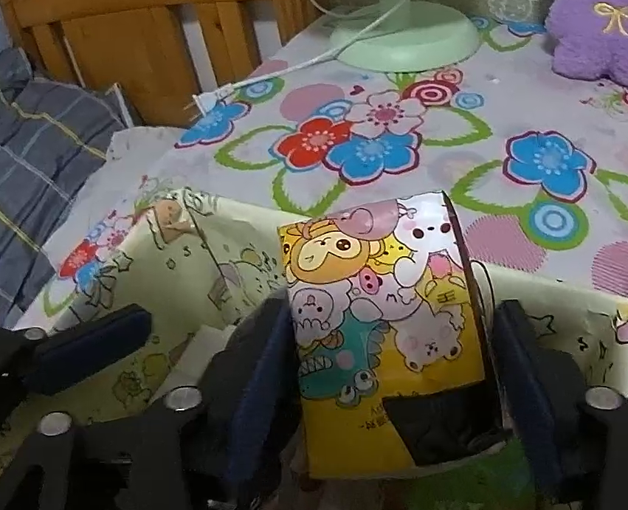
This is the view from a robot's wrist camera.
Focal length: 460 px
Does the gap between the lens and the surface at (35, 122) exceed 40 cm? yes
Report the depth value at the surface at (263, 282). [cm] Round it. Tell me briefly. Measured from the camera, the surface at (263, 282) is 21 cm away.
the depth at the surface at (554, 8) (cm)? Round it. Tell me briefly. The range from the camera to the surface at (554, 8) is 37 cm.
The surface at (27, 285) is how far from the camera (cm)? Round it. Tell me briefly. From the lens, the surface at (27, 285) is about 72 cm away.
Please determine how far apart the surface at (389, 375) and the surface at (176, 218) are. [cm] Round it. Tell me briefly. The straight-line distance between the surface at (389, 375) and the surface at (176, 218) is 13 cm.
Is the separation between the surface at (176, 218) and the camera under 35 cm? yes
